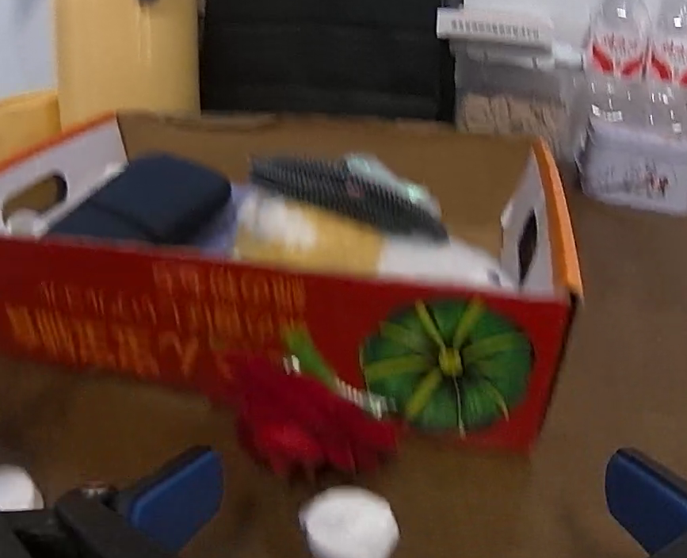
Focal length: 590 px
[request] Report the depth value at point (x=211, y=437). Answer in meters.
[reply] The camera is 0.219 m from point (x=211, y=437).
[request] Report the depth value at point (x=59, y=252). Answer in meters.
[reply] The camera is 0.214 m from point (x=59, y=252).
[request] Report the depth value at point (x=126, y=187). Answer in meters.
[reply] The camera is 0.307 m from point (x=126, y=187).
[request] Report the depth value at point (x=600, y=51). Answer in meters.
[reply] The camera is 0.504 m from point (x=600, y=51).
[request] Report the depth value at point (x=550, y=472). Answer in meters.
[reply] The camera is 0.201 m from point (x=550, y=472).
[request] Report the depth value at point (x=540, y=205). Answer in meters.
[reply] The camera is 0.289 m from point (x=540, y=205).
